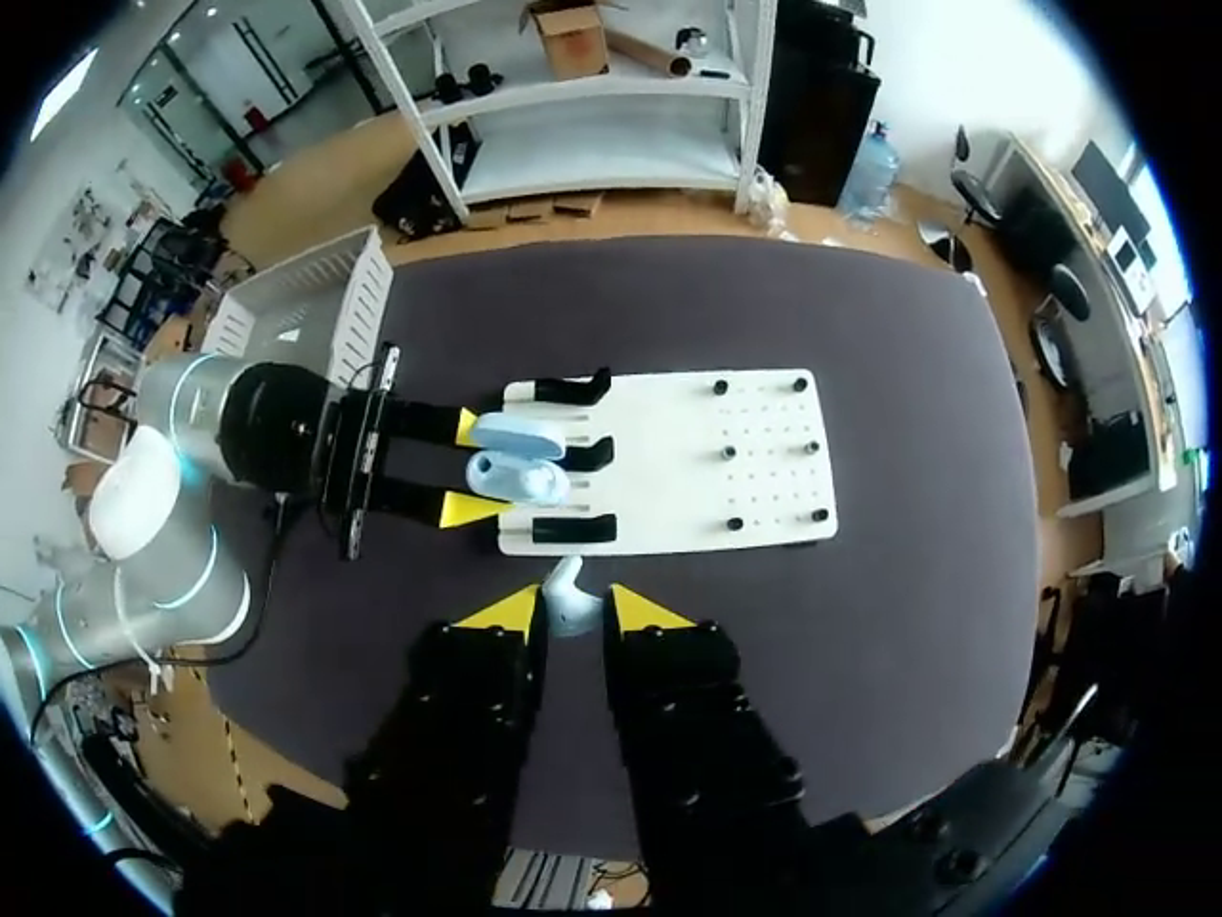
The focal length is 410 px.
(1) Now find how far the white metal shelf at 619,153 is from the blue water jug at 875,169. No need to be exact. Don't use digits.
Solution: One thousand seventy-two millimetres.
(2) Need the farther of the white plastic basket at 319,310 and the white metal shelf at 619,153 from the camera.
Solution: The white metal shelf.
